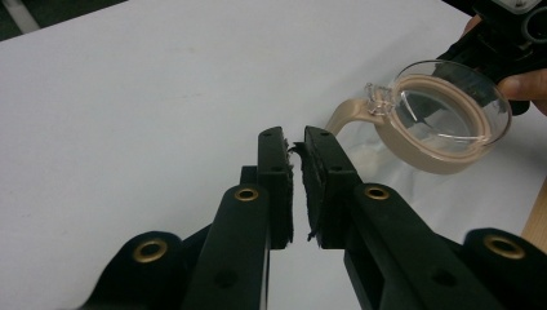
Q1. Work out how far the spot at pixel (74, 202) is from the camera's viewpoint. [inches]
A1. 8.5 inches.

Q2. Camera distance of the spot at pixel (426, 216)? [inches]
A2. About 10.2 inches.

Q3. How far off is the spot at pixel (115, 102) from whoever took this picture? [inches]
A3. Roughly 10.6 inches from the viewpoint.

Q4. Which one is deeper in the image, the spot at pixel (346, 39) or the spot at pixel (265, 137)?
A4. Probably the spot at pixel (346, 39).

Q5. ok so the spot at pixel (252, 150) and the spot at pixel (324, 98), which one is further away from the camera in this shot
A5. The spot at pixel (324, 98), it's more distant.

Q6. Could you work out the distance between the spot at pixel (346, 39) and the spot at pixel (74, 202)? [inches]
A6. About 14.3 inches apart.

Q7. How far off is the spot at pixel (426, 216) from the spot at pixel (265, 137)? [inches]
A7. It's about 8.6 inches.

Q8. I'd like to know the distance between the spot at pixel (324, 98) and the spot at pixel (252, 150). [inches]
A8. Roughly 4.4 inches.

